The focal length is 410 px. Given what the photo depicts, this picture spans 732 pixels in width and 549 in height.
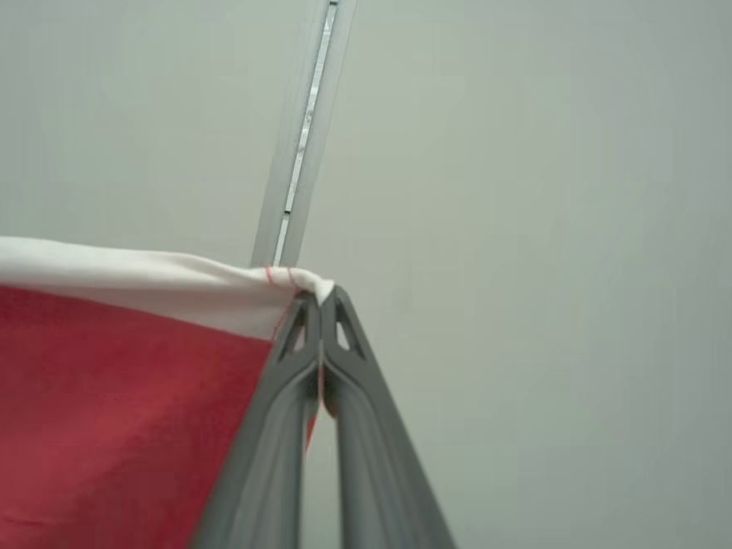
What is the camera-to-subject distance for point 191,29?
0.645 m

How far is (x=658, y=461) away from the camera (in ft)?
2.171

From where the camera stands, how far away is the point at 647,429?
0.660 m

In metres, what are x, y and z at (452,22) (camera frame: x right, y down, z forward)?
(0.133, -0.388, 0.640)

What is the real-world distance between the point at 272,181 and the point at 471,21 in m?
0.392

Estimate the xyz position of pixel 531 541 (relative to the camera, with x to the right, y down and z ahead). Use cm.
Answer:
(25.7, 41.9, 68.1)

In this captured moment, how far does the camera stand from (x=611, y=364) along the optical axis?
0.657 metres

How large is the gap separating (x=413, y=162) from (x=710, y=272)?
44.9 centimetres

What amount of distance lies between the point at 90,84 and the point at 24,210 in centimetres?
27.0

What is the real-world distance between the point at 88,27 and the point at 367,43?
1.649 feet

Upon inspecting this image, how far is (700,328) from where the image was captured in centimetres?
64.7

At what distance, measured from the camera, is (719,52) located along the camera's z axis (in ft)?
2.052

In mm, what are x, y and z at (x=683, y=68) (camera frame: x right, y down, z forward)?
(453, -295, 629)

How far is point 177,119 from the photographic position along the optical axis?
656 millimetres

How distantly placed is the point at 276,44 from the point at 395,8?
19.6 centimetres

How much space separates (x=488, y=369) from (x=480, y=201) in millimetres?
260

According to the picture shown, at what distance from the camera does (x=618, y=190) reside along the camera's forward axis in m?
0.642

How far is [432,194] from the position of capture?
0.655 m
